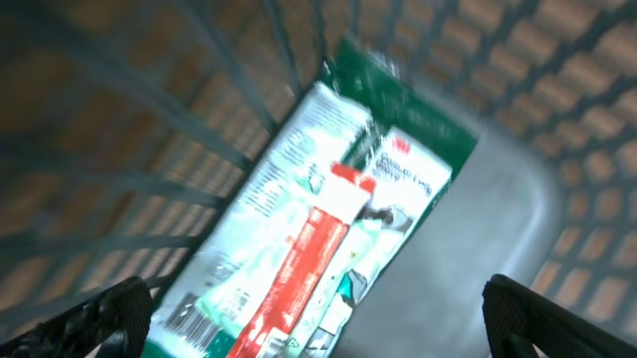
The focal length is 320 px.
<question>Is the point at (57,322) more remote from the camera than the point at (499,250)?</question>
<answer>no</answer>
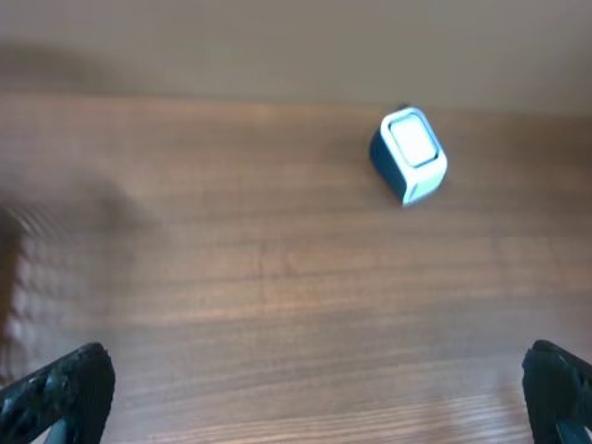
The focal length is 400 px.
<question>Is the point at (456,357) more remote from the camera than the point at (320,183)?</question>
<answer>no</answer>
